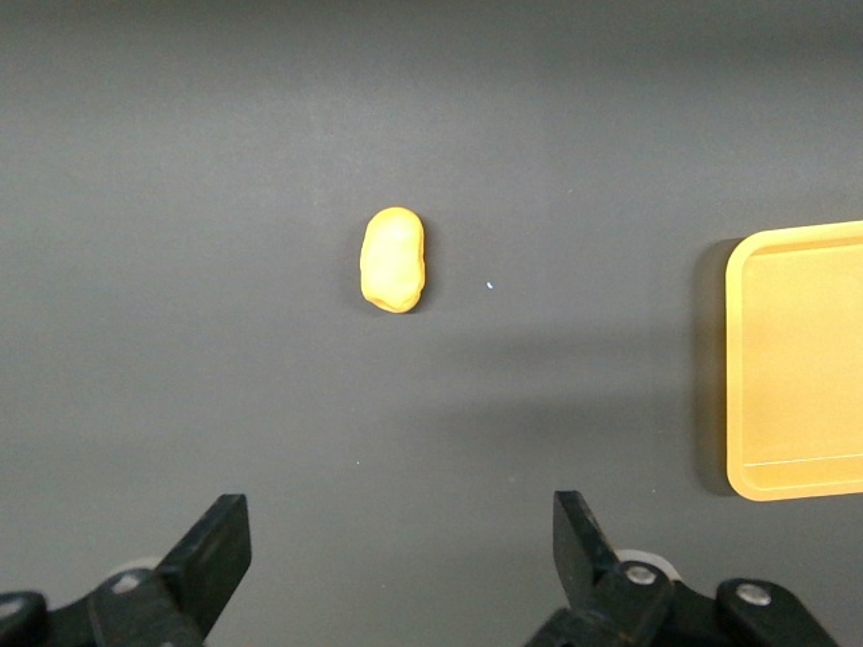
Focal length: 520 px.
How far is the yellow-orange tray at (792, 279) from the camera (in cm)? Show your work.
Physical size ≈ 26.3 cm
Edges: (794, 228), (794, 496)
Apparent size = 496 - 228 = 268 px
Depth = focal length * physical size / apparent size = 520 * 26.3 / 268 = 51.0 cm
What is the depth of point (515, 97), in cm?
47.1
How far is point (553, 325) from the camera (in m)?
0.508
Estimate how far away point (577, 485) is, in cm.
53.8
